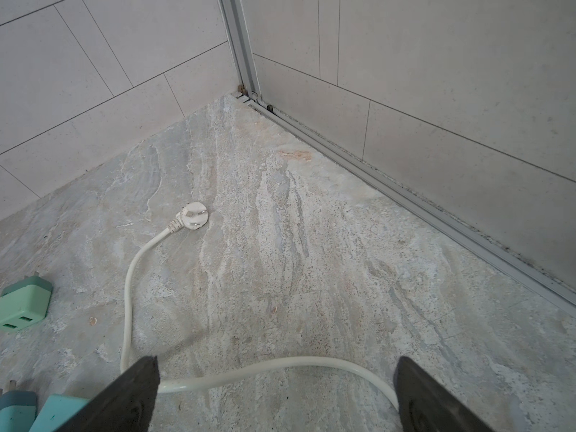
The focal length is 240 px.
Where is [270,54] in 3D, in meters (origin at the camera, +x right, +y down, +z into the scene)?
(-0.034, -0.272, 0.459)

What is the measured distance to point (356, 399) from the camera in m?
0.176

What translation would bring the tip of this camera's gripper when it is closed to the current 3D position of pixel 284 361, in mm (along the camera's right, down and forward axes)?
(5, 57, 106)

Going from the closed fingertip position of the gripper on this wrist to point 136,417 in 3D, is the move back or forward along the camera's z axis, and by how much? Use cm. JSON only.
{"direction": "back", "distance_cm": 1.9}

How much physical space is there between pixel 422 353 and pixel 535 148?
18.4 centimetres

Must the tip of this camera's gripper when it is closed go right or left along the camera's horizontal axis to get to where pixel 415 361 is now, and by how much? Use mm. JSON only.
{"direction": "right", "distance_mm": 106}

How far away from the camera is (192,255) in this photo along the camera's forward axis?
0.908ft

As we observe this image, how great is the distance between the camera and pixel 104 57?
39.4 centimetres

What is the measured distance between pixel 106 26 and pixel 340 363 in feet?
1.775

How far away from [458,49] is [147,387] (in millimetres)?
314

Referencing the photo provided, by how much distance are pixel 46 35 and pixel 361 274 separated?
1.737ft

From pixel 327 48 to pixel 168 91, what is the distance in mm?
314

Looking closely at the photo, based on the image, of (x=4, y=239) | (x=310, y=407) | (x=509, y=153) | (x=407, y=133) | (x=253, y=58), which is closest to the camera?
(x=310, y=407)

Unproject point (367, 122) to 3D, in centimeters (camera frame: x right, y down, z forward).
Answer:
(10.8, -11.9, 35.3)

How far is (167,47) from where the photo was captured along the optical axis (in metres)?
0.440

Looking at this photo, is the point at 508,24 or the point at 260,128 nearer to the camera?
the point at 508,24

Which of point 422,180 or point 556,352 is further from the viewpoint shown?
point 422,180

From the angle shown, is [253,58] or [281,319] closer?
[281,319]

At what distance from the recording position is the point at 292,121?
1.639 ft

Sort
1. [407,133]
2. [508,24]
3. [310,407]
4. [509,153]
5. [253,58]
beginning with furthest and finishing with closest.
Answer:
[253,58]
[407,133]
[509,153]
[508,24]
[310,407]

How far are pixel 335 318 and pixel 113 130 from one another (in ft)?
1.648

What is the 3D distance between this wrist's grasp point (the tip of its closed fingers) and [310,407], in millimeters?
119

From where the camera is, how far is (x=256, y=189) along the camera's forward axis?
0.329 m

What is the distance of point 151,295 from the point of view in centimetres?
25.2

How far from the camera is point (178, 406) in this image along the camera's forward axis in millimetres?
185

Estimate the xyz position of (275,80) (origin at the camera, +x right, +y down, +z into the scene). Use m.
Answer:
(-0.029, -0.244, 0.491)

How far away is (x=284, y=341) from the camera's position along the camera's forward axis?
20.7 cm
